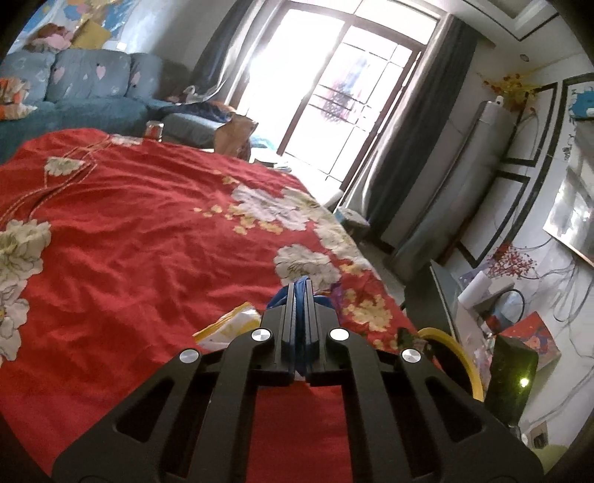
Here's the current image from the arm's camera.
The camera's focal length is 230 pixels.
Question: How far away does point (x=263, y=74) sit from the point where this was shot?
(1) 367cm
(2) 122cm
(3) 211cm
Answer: 3

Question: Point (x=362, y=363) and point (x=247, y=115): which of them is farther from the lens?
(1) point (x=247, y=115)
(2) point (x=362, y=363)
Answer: 1

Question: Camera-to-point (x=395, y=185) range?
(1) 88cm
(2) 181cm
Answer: 2

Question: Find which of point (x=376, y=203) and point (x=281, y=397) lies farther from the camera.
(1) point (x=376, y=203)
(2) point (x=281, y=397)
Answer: 1

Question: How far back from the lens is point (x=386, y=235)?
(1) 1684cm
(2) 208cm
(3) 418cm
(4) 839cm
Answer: 2

